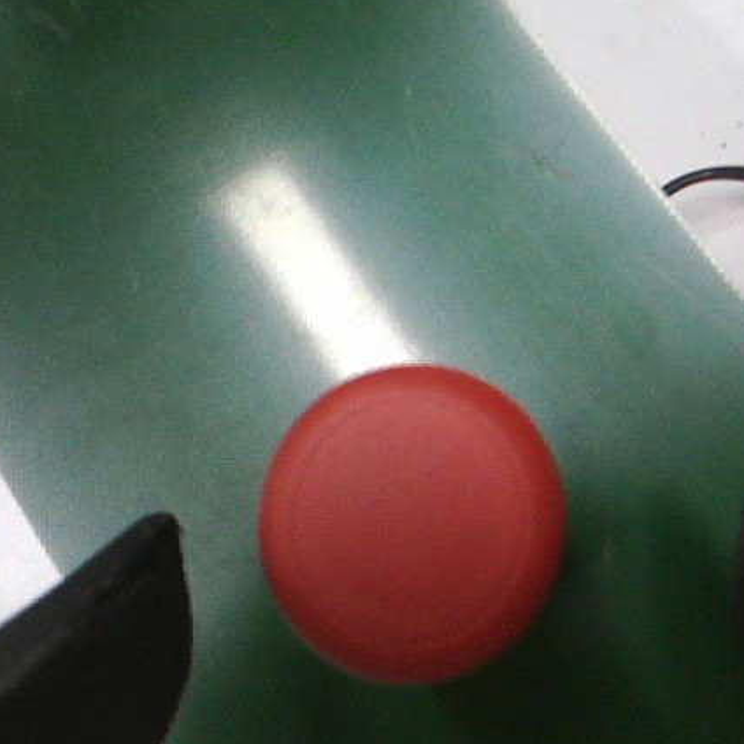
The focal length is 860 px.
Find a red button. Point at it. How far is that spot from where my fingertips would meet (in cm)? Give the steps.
Where the fingertips would meet: pixel (476, 573), depth ≈ 11.7 cm
Red button: pixel (414, 497), depth ≈ 11.5 cm
Ahead = object depth - fingertip depth = 11.5 - 11.7 = -0.2 cm
Right of the fingertips ≈ -0.8 cm
Down from the fingertips ≈ -1.0 cm
Straight-line distance = sqrt(ahead^2 + right^2 + down^2) = sqrt((-0.2)^2 + (-0.8)^2 + (-1.0)^2) = 1.3 cm
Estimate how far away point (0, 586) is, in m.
0.247
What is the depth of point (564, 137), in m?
0.192
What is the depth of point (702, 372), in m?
0.181
